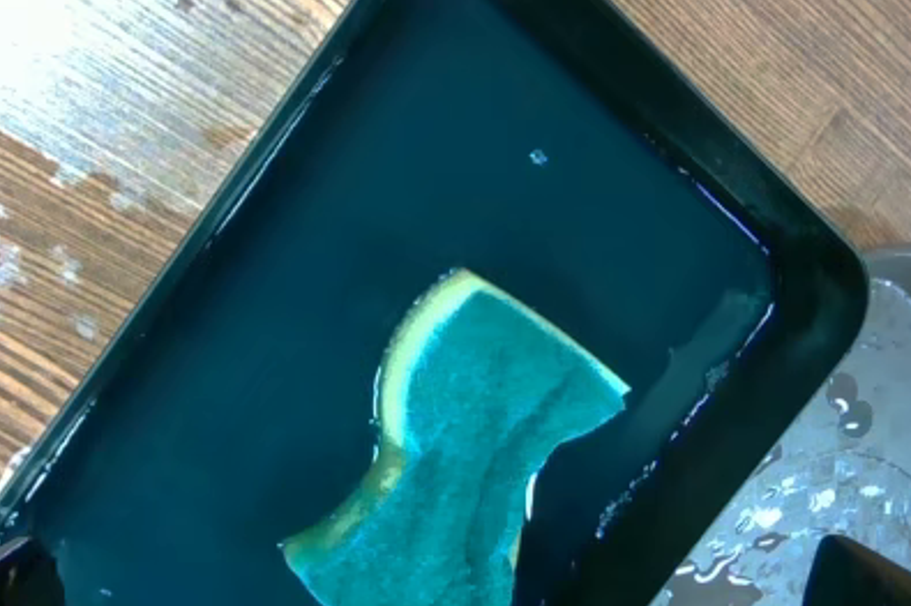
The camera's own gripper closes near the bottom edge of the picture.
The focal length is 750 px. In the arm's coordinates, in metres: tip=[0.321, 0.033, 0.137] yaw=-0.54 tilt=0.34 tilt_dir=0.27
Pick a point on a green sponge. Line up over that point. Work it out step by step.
Green sponge: pixel (492, 390)
Where the gripper would land: (322, 324)
Gap right in the image ≈ 0.048 m
Gap up in the image ≈ -0.016 m
Image right, in the arm's axes = (cos(yaw), sin(yaw)) = (cos(-0.54), sin(-0.54)) = (0.858, -0.514)
Image up, in the arm's axes = (-sin(yaw), cos(yaw)) = (0.514, 0.858)
Move = gap right · image right + gap up · image up = 0.048 · (0.858, -0.514) + (-0.016) · (0.514, 0.858) = (0.033, -0.038) m
Goal = tip + move = (0.321, 0.033) + (0.033, -0.038) = (0.354, -0.005) m
Distance to move = √(0.033² + (-0.038)²) = 0.050 m
Lined up to begin with (within 0.02 m)? 0.050 ≥ 0.02, so no
